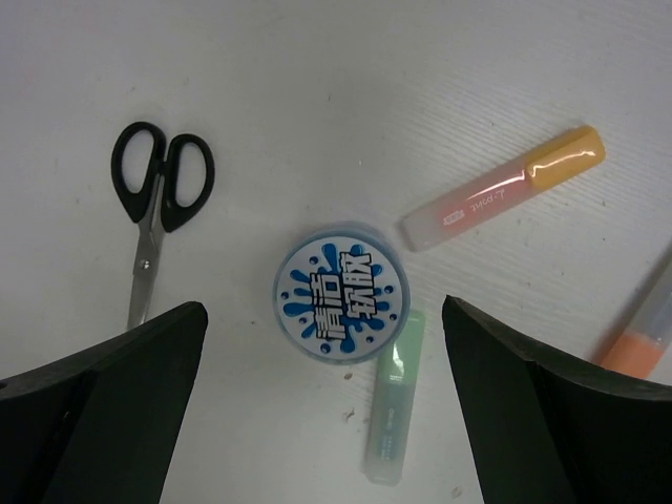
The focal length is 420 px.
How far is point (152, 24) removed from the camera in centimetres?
24.3

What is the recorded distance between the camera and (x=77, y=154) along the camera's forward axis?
0.26 meters

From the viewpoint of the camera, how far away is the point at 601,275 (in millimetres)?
248

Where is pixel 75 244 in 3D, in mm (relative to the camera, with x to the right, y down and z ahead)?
(-169, -7, 265)

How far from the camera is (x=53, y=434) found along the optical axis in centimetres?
7.0

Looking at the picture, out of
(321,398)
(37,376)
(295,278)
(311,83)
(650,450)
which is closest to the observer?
(650,450)

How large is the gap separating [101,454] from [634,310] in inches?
11.13

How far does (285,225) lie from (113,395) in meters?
0.17

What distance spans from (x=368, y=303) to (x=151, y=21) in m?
0.21

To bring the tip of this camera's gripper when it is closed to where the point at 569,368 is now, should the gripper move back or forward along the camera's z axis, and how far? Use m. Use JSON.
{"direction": "back", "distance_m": 0.065}

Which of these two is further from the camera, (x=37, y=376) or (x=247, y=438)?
(x=247, y=438)

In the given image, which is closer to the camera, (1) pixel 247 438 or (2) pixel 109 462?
(2) pixel 109 462

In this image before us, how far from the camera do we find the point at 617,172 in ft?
0.78

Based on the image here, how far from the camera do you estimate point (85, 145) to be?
0.26 metres

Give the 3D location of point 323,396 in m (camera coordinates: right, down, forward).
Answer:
(-0.009, 0.092, 0.269)

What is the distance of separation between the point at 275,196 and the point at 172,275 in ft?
0.28

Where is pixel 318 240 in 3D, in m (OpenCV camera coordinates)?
(-0.009, -0.006, 0.186)

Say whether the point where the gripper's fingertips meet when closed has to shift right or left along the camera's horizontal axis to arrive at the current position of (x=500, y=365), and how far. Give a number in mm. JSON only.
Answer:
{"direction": "right", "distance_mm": 44}

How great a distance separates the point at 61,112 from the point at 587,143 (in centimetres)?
31.0

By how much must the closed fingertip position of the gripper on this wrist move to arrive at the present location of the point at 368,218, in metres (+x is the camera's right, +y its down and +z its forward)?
(0.023, -0.041, 0.102)

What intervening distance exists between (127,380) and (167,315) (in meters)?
0.03

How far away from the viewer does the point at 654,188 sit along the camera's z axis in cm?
23.9

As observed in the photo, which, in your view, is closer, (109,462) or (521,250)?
(109,462)

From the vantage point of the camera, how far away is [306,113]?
245mm

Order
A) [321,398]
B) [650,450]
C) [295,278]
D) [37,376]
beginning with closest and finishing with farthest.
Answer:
[650,450]
[37,376]
[295,278]
[321,398]

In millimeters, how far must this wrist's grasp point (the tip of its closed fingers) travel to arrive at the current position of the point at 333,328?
45

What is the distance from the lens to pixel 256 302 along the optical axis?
263 millimetres
